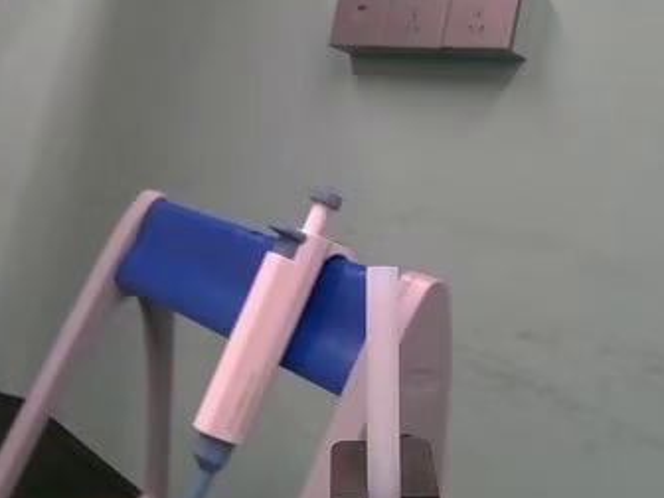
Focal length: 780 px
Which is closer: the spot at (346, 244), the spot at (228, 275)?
spot at (228, 275)
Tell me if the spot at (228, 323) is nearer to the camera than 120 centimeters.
Yes
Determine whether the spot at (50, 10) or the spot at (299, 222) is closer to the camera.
spot at (299, 222)
